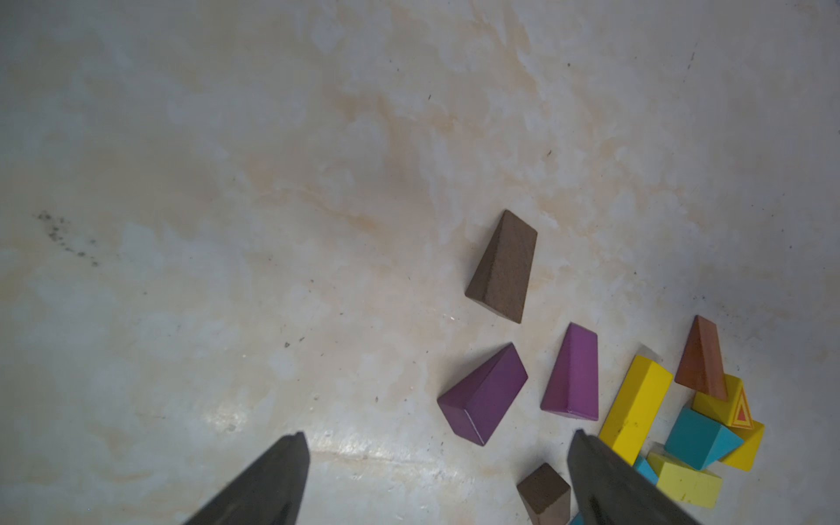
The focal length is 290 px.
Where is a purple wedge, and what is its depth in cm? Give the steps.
Pixel: (484, 394)
Opposite edges: (452, 429), (525, 371)
Size in the image = sqrt((525 - 452)^2 + (429 - 371)^2) = 93 px
True size: about 6.2 cm
Depth = focal length * true size / size in the image = 290 * 6.2 / 93 = 19.3 cm
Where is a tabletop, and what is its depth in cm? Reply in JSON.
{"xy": [228, 182], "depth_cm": 14.3}
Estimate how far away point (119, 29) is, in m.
0.126
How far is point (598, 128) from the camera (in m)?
0.207
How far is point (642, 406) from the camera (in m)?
0.229
